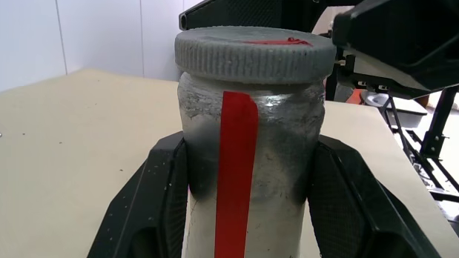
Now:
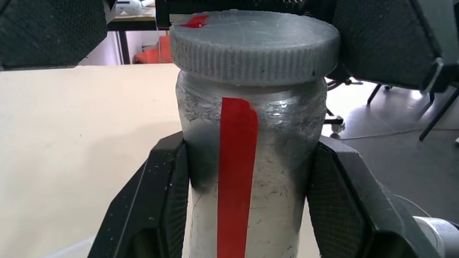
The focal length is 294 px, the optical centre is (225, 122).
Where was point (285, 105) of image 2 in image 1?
moved
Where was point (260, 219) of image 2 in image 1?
moved
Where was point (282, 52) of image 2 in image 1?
moved
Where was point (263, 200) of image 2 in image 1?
moved
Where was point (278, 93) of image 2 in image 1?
moved
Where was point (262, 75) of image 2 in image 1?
moved
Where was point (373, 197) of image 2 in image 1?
on the gripper
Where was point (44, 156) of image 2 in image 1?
hidden
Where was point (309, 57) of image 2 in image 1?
moved
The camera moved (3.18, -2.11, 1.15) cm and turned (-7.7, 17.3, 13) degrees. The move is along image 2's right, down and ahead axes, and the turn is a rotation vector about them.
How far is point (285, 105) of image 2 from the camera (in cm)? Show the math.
Match in image 1: it moved, so can't triangulate
Depth by eye: about 6.9 cm
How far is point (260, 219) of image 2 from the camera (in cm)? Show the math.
Match in image 1: it moved, so can't triangulate
Depth by eye: about 8.3 cm
